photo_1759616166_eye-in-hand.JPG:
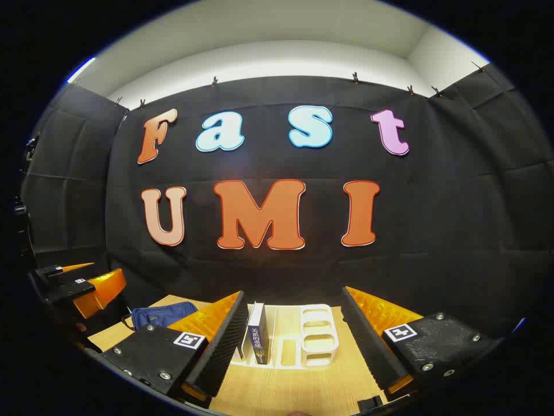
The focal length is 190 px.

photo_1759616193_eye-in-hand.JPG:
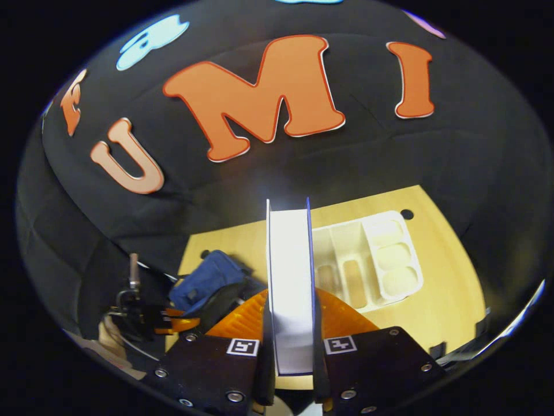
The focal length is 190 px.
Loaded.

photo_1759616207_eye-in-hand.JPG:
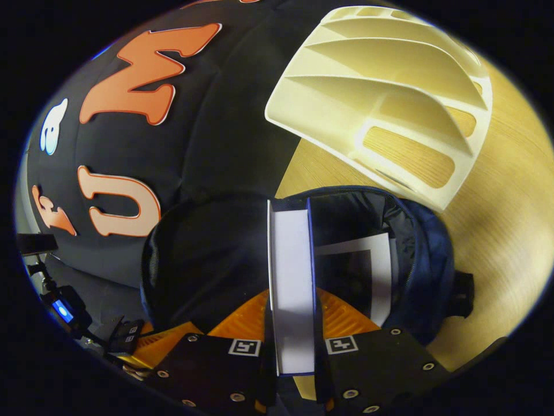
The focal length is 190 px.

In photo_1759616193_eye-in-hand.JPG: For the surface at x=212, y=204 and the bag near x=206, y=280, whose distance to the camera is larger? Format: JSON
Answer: {"answer": "surface at x=212, y=204"}
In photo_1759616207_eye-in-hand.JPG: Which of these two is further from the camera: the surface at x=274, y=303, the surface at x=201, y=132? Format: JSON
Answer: {"answer": "surface at x=201, y=132"}
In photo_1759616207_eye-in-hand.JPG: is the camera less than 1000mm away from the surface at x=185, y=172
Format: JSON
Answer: {"answer": true}
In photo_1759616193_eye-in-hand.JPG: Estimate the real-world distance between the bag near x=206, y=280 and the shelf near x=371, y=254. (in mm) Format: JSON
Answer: {"answer_mm": 495}
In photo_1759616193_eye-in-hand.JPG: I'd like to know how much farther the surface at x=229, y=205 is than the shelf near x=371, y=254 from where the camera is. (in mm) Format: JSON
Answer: {"answer_mm": 280}
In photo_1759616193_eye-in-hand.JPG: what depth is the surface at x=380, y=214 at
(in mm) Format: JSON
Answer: {"answer_mm": 409}
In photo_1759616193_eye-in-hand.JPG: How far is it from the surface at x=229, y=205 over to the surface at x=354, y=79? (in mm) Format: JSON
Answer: {"answer_mm": 590}
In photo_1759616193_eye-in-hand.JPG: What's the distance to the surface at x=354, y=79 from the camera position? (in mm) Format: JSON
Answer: {"answer_mm": 291}
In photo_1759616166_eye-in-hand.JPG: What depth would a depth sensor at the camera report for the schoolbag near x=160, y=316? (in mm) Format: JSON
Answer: {"answer_mm": 488}
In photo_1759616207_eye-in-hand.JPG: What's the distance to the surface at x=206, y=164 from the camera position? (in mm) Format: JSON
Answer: {"answer_mm": 460}
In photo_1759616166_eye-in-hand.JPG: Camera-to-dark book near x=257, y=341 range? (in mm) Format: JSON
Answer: {"answer_mm": 370}
